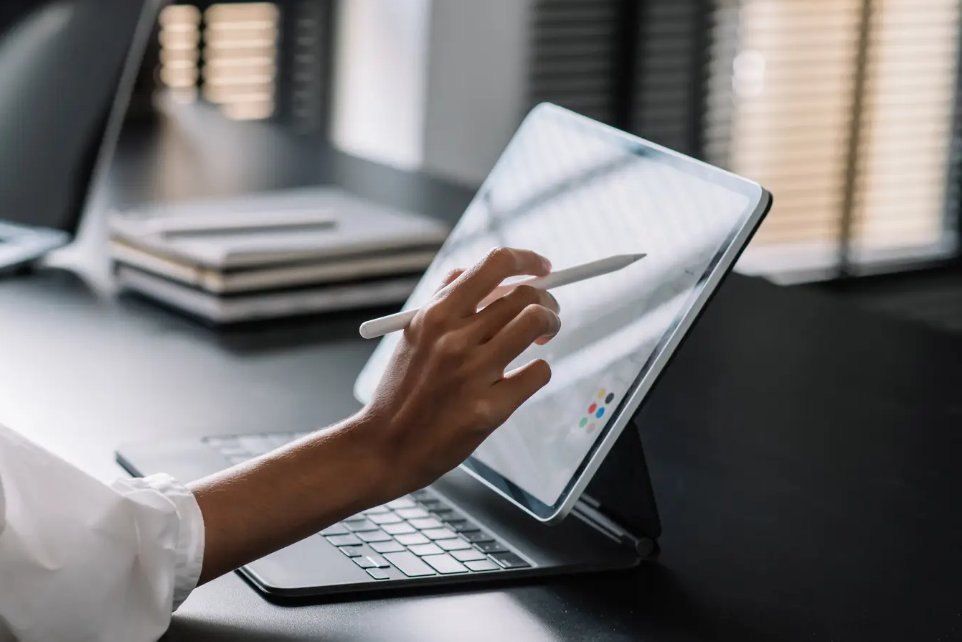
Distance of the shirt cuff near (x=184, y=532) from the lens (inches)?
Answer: Around 40.6 in
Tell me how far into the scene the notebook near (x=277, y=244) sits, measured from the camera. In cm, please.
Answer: Around 156.4 cm
